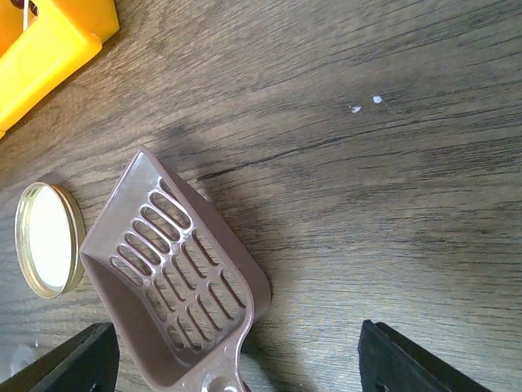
Someone sharing the camera's viewpoint is told to glance toward the orange bin located at x=3, y=68. With 12 o'clock straight ahead, should they glance nearer 9 o'clock or 3 o'clock?
9 o'clock
Which way would a fan aimed from the lid located at x=50, y=232 at the brown scoop located at x=183, y=288 push the air, left or right as seen by the camera?
Right
Viewing this image upside down (turned, not mirrored), which side of the lid located at x=50, y=232 is the brown scoop located at x=183, y=288 on, left or right?
Left
Is the strip of image to the left of the orange bin located at x=3, y=68 narrower than the strip to its right?
Yes
